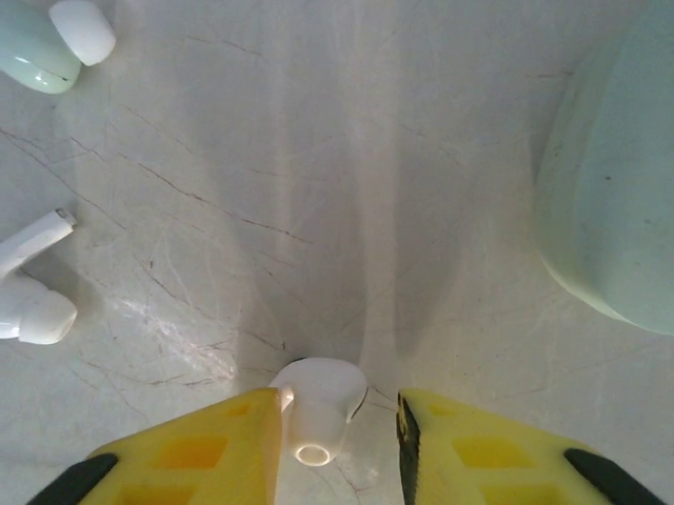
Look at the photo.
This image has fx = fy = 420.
- camera range to pixel (257, 220): 95 mm.
- lens-to-pixel (388, 284) distance: 95 mm.
- pixel (590, 208) or pixel (62, 244) in front: Pixel (590, 208).
- pixel (377, 386) z-depth: 98 mm.
- lens-to-pixel (387, 31) distance: 88 mm.
- range to pixel (254, 300): 98 mm.
- 3D distance between pixel (62, 244) and pixel (387, 31): 91 mm.
